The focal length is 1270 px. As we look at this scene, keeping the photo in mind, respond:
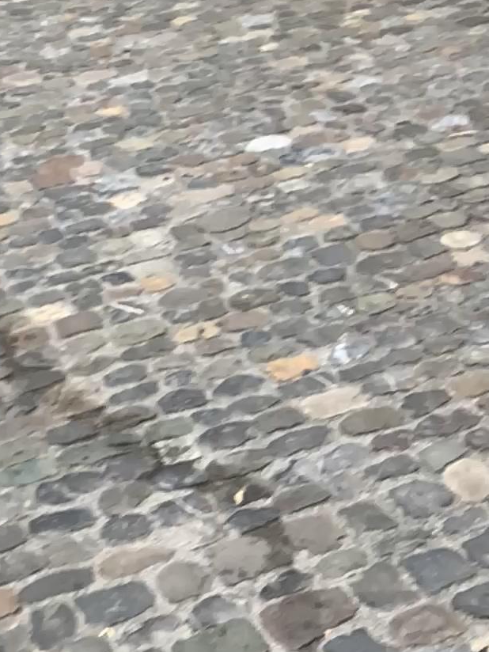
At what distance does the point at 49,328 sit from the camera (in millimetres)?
2848

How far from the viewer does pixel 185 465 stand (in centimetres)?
237

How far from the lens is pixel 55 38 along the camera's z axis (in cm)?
475

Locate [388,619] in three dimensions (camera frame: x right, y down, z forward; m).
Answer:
(0.22, 0.45, 2.00)

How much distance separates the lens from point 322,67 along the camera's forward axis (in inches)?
168

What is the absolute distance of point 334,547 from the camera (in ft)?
7.05

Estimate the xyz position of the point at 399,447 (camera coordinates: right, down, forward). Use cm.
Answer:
(29, 23, 239)

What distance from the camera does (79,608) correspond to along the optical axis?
205cm

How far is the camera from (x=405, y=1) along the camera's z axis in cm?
495

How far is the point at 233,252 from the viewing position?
3105mm

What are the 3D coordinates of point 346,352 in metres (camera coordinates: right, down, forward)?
(0.21, 0.05, 2.68)

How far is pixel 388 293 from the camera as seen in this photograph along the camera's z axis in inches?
114
